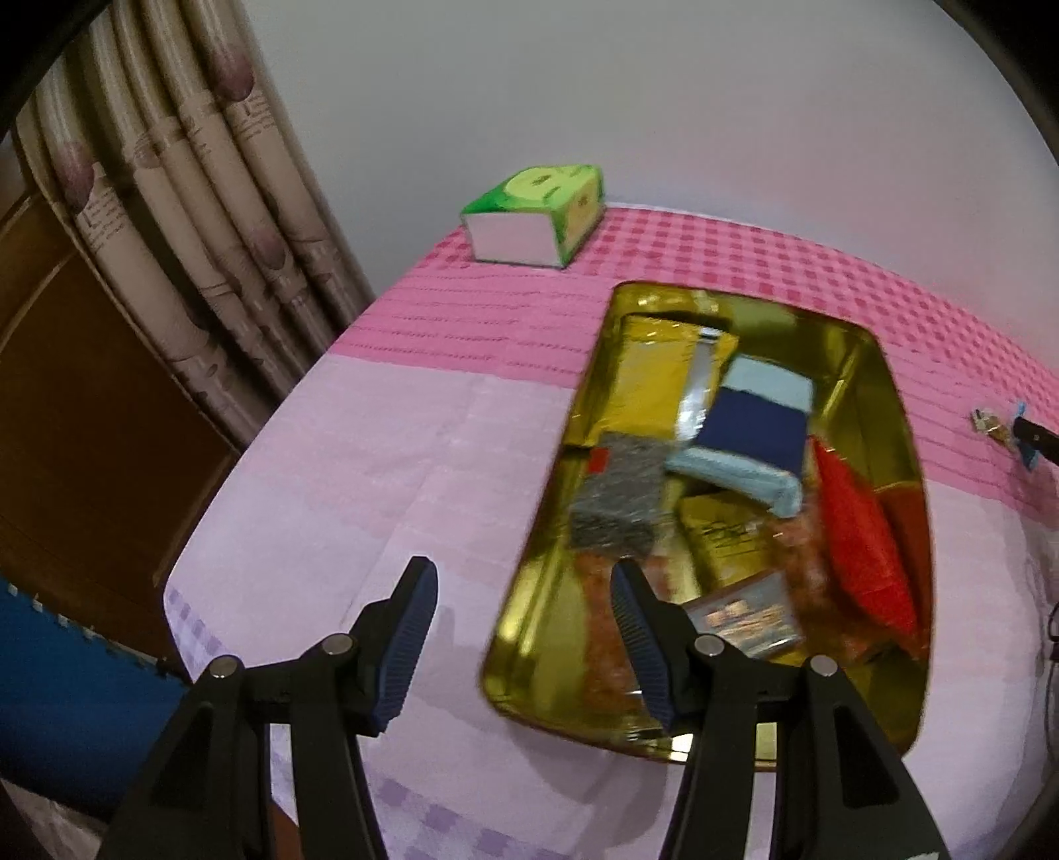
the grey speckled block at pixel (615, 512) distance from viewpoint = 5.9 inches
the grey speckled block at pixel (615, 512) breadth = 1.3 inches
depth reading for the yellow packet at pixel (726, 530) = 6.4 inches
